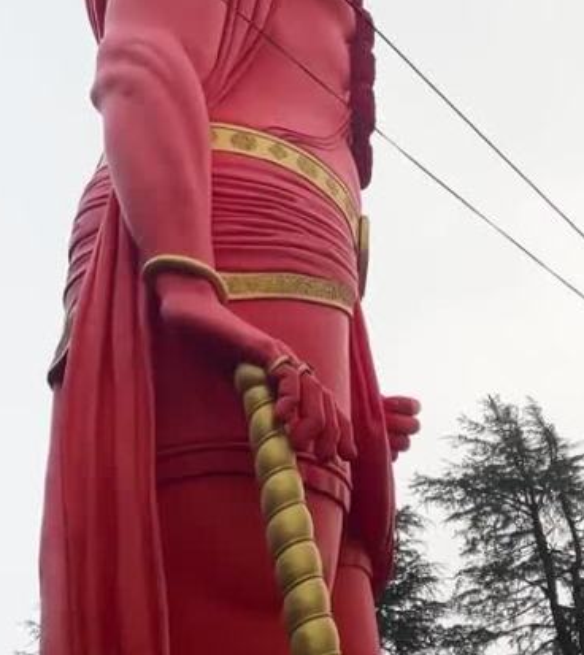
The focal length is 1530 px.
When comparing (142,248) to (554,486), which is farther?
(554,486)

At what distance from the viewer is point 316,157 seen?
545 cm

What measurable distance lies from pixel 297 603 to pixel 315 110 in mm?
2191

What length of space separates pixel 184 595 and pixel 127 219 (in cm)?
120

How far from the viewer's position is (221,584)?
15.2 ft

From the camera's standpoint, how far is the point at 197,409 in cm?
485

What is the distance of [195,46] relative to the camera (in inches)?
208

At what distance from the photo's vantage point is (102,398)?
4.83m

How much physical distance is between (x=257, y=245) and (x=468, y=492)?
11.1 metres

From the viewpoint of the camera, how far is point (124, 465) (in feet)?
15.4

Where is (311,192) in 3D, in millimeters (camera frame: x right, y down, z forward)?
(69, -470, 5309)

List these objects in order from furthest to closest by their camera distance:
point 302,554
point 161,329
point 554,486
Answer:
point 554,486, point 161,329, point 302,554

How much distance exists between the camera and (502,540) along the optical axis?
51.3 ft

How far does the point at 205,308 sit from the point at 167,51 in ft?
3.38

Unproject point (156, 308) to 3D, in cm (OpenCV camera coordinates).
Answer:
(-44, -6, 494)

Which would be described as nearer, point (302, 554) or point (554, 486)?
point (302, 554)

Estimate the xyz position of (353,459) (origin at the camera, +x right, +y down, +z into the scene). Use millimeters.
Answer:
(206, 446, 5226)

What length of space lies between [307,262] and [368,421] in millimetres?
793

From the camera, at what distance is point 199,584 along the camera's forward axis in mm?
4663

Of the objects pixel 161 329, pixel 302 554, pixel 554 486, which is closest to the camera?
pixel 302 554

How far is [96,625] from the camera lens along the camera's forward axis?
14.7 ft

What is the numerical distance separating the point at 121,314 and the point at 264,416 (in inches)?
29.9
